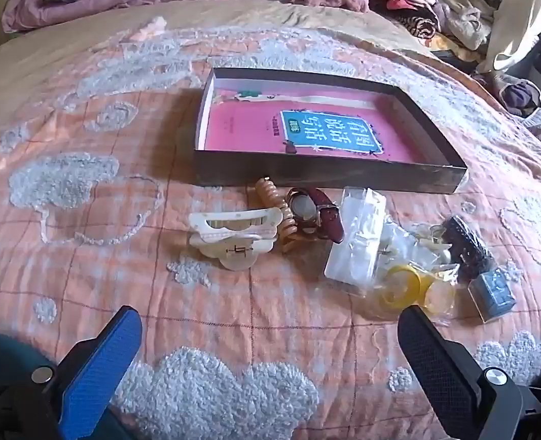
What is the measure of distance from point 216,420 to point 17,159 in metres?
0.384

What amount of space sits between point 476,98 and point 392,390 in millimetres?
709

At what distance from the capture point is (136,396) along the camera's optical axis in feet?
0.589

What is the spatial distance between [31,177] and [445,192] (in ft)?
1.598

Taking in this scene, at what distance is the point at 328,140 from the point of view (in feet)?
1.198

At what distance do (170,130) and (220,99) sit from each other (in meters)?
0.101

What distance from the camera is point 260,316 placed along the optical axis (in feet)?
0.717

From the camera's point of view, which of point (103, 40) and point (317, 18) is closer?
point (103, 40)

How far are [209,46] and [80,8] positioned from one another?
105.5 centimetres

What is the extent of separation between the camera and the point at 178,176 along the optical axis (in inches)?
11.73

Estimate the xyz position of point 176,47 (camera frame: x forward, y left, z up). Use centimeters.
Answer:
(59.2, 20.6, 38.0)

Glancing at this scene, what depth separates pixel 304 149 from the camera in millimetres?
348

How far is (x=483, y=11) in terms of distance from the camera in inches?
47.88

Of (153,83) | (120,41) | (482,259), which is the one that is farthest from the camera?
(120,41)

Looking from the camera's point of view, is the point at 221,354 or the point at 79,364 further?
the point at 221,354

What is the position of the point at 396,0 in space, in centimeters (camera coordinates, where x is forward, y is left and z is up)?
(130.9, -69.8, 121.0)

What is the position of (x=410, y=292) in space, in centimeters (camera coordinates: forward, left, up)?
(22.4, -11.1, -5.7)

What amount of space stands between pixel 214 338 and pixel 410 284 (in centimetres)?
15.3

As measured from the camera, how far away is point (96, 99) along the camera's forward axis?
385mm

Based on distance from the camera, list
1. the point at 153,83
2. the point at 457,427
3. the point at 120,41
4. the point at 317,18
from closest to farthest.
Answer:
the point at 457,427 → the point at 153,83 → the point at 120,41 → the point at 317,18

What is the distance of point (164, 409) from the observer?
0.181 m

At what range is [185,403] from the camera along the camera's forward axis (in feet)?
0.604

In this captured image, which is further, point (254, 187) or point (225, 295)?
point (254, 187)
